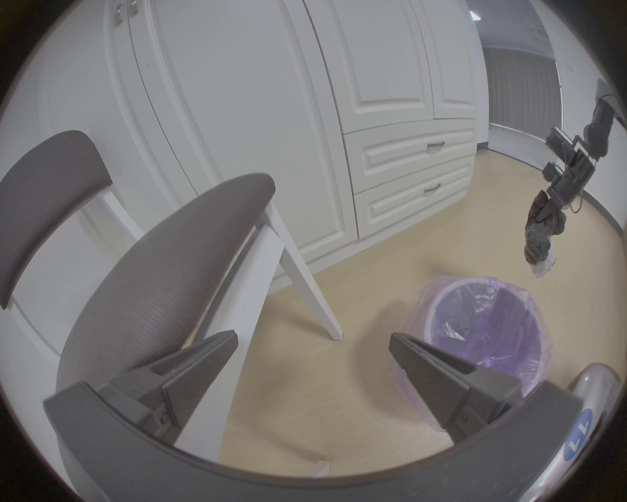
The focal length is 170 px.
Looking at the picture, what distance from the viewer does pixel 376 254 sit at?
2.170 ft

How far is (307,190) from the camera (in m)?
0.452

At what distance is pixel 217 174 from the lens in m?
0.348

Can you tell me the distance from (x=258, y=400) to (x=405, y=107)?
97.2 centimetres

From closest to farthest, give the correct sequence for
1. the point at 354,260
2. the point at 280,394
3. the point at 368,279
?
the point at 280,394, the point at 368,279, the point at 354,260

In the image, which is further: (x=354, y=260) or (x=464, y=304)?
(x=354, y=260)

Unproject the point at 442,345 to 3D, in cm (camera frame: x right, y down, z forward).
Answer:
(22.2, 16.1, 22.3)

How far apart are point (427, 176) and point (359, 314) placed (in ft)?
1.941

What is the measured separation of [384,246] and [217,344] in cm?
70.2

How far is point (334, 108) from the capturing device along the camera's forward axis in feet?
1.126

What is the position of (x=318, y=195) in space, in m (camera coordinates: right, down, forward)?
(0.015, -0.160, 0.474)

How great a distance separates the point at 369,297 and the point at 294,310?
0.261 m

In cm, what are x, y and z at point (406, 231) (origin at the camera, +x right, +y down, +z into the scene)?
(42.3, -9.3, 70.3)

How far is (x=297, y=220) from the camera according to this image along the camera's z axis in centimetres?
49.7

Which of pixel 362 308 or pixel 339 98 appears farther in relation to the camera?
pixel 362 308

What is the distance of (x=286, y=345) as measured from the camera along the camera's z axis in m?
0.482

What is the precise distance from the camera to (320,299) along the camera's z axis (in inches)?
12.54

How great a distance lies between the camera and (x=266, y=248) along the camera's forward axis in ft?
0.611

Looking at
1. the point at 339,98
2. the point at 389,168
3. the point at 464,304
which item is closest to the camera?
the point at 464,304

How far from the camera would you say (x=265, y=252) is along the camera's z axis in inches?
7.19

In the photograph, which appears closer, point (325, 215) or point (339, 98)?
point (339, 98)

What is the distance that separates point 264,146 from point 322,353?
1.845 ft

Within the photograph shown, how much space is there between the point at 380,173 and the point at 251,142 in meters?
0.392
